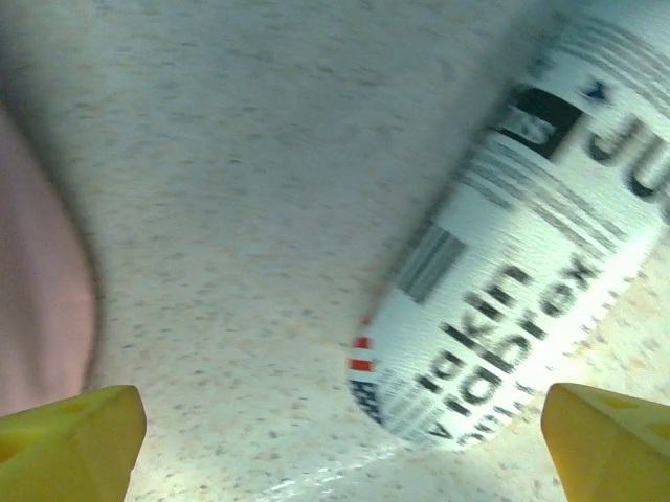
Quick one: depth of the white printed roll at (513, 261)?

Estimated at 0.119 meters.

Quick one: depth of the surface at (634, 301)?

Estimated at 0.146 meters.

Quick one: depth of the surface at (82, 238)?

Estimated at 0.193 meters.

Quick one: depth of the surface at (113, 409)?

Estimated at 0.082 meters.

Quick one: depth of the surface at (52, 472)?

Estimated at 0.066 meters.

Quick one: depth of the surface at (172, 409)?

Estimated at 0.191 meters.

